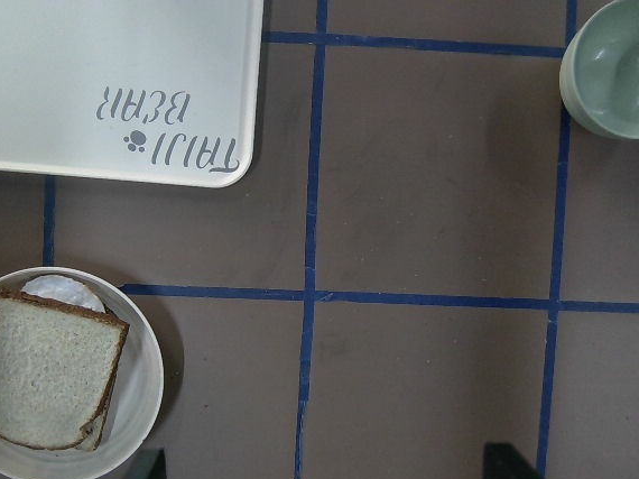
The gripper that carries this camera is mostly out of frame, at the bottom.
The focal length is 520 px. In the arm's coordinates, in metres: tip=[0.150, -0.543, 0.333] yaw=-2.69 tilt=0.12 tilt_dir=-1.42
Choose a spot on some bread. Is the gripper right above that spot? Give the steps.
Bread: pixel (54, 350)
Spot straight below the gripper: (284, 331)
Offset right in the picture ≈ -0.199 m
Offset up in the picture ≈ -0.006 m
Picture right, in the arm's axes = (cos(yaw), sin(yaw)) = (cos(-2.69), sin(-2.69)) = (-0.900, -0.436)
Picture up, in the arm's axes = (-sin(yaw), cos(yaw)) = (0.436, -0.900)
Move = offset right · picture right + offset up · picture up = -0.199 · (-0.900, -0.436) + (-0.006) · (0.436, -0.900) = (0.176, 0.092) m
Target = tip + move = (0.150, -0.543) + (0.176, 0.092) = (0.326, -0.451) m
Distance to move = √(0.176² + 0.092²) = 0.199 m
Lined up (within 0.02 m)? 0.199 ≥ 0.02, so no
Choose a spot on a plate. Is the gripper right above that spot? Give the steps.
Plate: pixel (137, 397)
Spot straight below the gripper: (284, 331)
Offset right in the picture ≈ -0.139 m
Offset up in the picture ≈ -0.057 m
Picture right, in the arm's axes = (cos(yaw), sin(yaw)) = (cos(-2.69), sin(-2.69)) = (-0.900, -0.436)
Picture up, in the arm's axes = (-sin(yaw), cos(yaw)) = (0.436, -0.900)
Move = offset right · picture right + offset up · picture up = -0.139 · (-0.900, -0.436) + (-0.057) · (0.436, -0.900) = (0.100, 0.112) m
Target = tip + move = (0.150, -0.543) + (0.100, 0.112) = (0.250, -0.431) m
Distance to move = √(0.100² + 0.112²) = 0.150 m
Lined up (within 0.02 m)? 0.150 ≥ 0.02, so no
